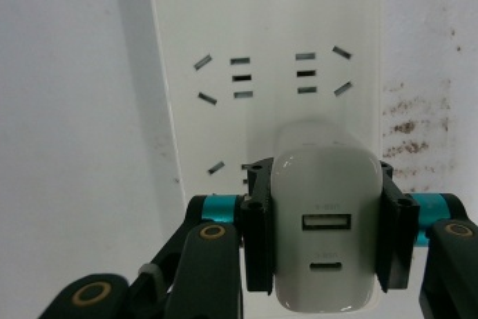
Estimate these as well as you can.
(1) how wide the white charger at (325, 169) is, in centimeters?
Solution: 2.9cm
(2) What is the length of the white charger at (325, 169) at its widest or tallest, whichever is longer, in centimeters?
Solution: 6.9cm
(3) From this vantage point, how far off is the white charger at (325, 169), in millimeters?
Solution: 80mm
